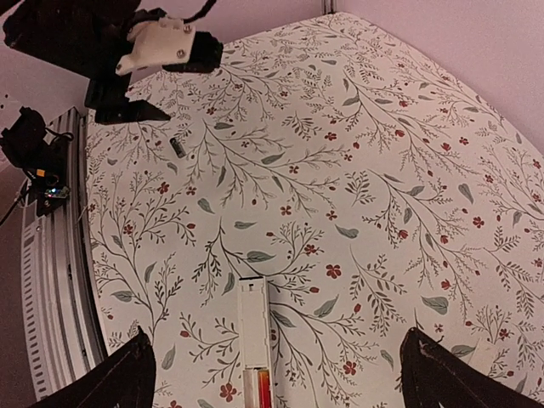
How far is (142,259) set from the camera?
0.334 m

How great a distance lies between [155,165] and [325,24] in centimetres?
52.7

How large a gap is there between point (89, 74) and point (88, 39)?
83 mm

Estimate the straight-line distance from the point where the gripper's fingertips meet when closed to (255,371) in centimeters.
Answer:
17.6

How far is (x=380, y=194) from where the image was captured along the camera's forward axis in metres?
0.343

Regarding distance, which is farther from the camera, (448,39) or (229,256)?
(448,39)

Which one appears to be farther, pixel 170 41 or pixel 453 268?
pixel 453 268

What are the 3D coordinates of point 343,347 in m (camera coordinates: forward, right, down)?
(0.256, 0.069, 0.143)

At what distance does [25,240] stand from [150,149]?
0.282 m

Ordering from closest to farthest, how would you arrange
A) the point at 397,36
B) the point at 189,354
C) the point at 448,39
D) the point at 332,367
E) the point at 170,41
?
1. the point at 170,41
2. the point at 332,367
3. the point at 189,354
4. the point at 448,39
5. the point at 397,36

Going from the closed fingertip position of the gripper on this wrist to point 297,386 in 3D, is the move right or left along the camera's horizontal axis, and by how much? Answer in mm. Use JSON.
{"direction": "right", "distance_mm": 22}

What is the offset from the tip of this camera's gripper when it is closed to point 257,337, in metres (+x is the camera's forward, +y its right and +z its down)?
(0.158, -0.016, 0.074)

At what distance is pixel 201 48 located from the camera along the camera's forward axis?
22.4cm

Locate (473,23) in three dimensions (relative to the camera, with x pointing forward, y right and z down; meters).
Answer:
(0.364, 0.358, -0.320)

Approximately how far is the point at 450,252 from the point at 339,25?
0.583 metres

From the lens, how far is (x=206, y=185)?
15.06 inches

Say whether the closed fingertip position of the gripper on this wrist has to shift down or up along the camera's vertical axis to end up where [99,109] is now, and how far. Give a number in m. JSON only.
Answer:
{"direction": "up", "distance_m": 0.146}

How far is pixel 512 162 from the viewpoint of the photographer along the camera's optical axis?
1.116 feet

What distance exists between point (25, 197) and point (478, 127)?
2.753ft

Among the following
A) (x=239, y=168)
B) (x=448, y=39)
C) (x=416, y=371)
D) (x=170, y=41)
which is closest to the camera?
(x=416, y=371)

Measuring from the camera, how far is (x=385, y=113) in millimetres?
419

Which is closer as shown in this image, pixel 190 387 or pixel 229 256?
pixel 190 387

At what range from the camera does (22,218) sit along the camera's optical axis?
40.0 centimetres

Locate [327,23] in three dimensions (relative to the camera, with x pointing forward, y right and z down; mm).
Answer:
(614, 134, -440)

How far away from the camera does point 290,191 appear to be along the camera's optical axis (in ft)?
1.184

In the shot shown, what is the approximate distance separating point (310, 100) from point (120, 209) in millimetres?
340

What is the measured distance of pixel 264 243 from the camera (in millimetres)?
328
